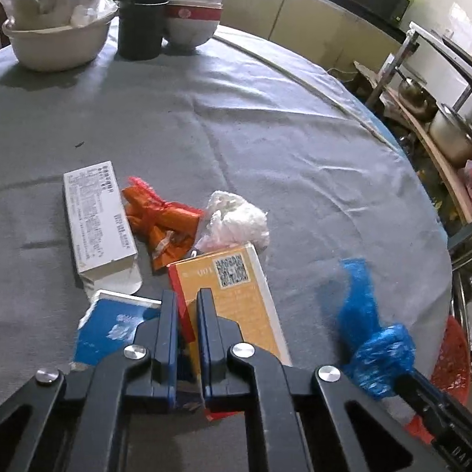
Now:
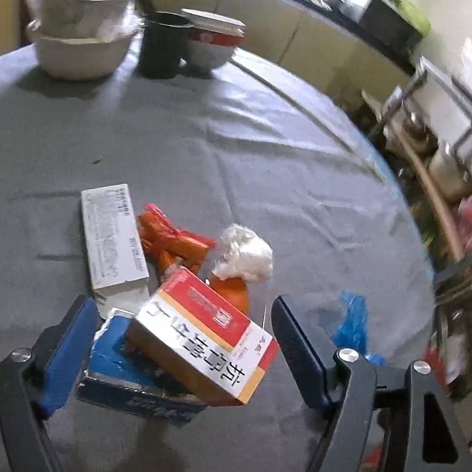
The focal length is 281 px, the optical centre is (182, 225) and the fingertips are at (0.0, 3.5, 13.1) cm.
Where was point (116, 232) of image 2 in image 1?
[100, 210]
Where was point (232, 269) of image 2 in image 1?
[216, 240]
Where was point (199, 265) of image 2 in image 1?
[192, 238]
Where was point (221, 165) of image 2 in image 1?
[211, 136]
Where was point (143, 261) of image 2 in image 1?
[130, 238]
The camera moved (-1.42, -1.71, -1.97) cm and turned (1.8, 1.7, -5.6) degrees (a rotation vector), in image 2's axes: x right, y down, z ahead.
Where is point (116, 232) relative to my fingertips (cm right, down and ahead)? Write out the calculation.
Match in image 1: (100, 210)
Lens distortion: small
With the camera's turn undone = (100, 210) rotated by (-1.8, -1.7, 5.6) degrees = (92, 210)
Shift in x = 92 − 116 = -24 px
Pixels from centre = 92 − 182 = -90 px
Depth = (focal length × move right − pixels from centre × move ahead) / shift = (281 × (-1.42) − (-90) × (-1.97)) / (-24) = (-399.02 − 177.3) / (-24) = -576.32 / (-24) = 24.0 cm
Right of the camera = (x − centre x) × depth / focal length = (116 − 182) × 24.0 / 281 = -5.6 cm
Down from the camera = (y − centre y) × depth / focal length = (232 − 225) × 24.0 / 281 = 0.6 cm
From the fingertips = (right, down, depth) − fingertips = (-5.6, 0.6, 24.0) − (0.0, 3.5, 13.1) = (-5.6, -2.9, 10.9) cm
Would the fingertips close on that exact spot? no
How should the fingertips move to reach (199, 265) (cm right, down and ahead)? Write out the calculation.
Match in image 1: (192, 238)
Lens distortion: small
With the camera's turn undone = (192, 238) rotated by (-1.8, -1.7, 5.6) degrees = (182, 247)
Shift in y = 247 − 265 = -18 px
Pixels from centre = 247 − 225 = 22 px
Depth = (focal length × move down − pixels from centre × move ahead) / shift = (281 × (-1.71) − 22 × (-1.97)) / (-18) = (-480.51 − (-43.34)) / (-18) = -437.17 / (-18) = 24.3 cm
Right of the camera = (x − centre x) × depth / focal length = (199 − 182) × 24.3 / 281 = 1.5 cm
Down from the camera = (y − centre y) × depth / focal length = (265 − 225) × 24.3 / 281 = 3.5 cm
From the fingertips = (right, down, depth) − fingertips = (1.5, 3.5, 24.3) − (0.0, 3.5, 13.1) = (1.5, 0.0, 11.2) cm
Would the fingertips close on that exact spot? no
